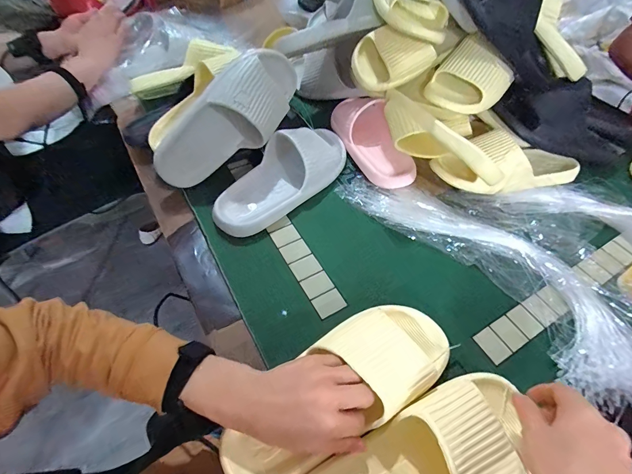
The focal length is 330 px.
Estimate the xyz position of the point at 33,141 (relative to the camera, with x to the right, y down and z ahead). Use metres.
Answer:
(-0.600, -0.203, 0.687)

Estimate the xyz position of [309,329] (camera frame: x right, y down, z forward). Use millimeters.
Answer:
(-9, 116, 412)

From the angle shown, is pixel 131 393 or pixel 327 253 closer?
pixel 131 393

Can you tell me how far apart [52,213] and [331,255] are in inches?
29.69

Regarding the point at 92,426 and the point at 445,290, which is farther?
the point at 92,426

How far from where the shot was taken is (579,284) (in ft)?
1.376

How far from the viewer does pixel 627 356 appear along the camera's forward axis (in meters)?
0.362

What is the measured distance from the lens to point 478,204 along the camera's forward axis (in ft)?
1.734

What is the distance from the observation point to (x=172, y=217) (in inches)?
19.72

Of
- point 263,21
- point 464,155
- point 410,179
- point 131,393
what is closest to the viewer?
point 131,393

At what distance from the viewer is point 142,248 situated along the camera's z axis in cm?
125.2

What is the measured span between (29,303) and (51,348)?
0.055 metres

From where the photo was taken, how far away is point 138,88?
65.1 centimetres

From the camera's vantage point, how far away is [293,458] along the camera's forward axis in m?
0.311

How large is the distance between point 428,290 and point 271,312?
8.47 inches

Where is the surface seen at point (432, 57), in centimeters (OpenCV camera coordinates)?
(18.9, -29.3, 53.4)

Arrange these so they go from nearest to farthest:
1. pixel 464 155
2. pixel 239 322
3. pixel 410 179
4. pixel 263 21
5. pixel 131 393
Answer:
pixel 131 393 < pixel 239 322 < pixel 464 155 < pixel 410 179 < pixel 263 21

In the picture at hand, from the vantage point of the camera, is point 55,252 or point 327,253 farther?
point 55,252

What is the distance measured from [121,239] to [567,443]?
1.332m

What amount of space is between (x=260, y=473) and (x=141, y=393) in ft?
0.435

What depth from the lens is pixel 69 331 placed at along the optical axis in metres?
0.296

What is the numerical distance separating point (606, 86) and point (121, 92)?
85.37 inches

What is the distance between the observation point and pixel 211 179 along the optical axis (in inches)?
20.97
